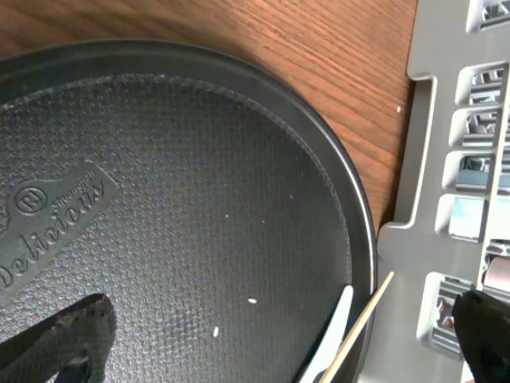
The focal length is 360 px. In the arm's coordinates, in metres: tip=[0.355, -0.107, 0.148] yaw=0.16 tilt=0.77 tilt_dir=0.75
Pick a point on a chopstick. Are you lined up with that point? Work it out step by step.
Chopstick: pixel (355, 332)
Going straight down, the gripper lands at: (122, 226)
Error right in the picture ≈ 0.180 m
Error up in the picture ≈ -0.106 m
Picture right, in the arm's axes = (cos(yaw), sin(yaw)) = (cos(0.16), sin(0.16)) = (0.987, 0.159)
Picture up, in the arm's axes = (-sin(yaw), cos(yaw)) = (-0.159, 0.987)
Move = error right × picture right + error up × picture up = 0.180 × (0.987, 0.159) + (-0.106) × (-0.159, 0.987) = (0.195, -0.076) m
New position = tip + move = (0.355, -0.107) + (0.195, -0.076) = (0.550, -0.183) m
Length of the move = √(0.195² + (-0.076)²) = 0.209 m
Lined up (within 0.02 m)? 0.209 ≥ 0.02, so no
